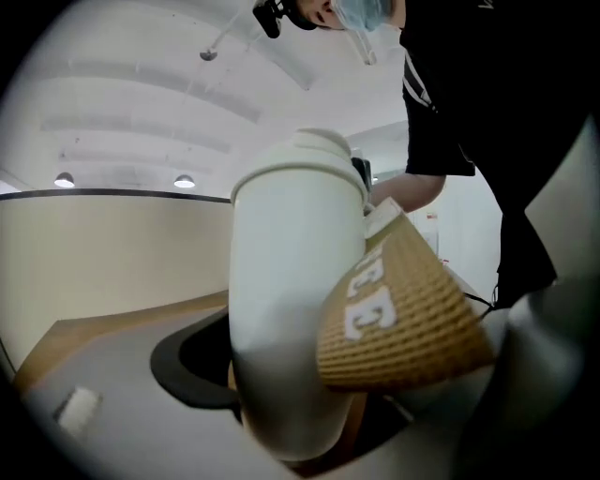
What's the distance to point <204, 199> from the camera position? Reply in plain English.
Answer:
Close to 0.35 m.
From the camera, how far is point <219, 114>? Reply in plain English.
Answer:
About 2.35 m from the camera.
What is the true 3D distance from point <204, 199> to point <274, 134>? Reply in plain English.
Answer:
It's about 3.09 m.
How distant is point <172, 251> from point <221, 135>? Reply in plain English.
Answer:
It's about 4.16 m.
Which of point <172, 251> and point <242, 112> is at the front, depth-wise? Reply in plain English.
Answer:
Point <172, 251> is the nearer one.
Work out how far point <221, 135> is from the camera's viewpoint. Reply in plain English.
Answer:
2.95 m or so.
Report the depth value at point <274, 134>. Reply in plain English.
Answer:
2.61 m or so.
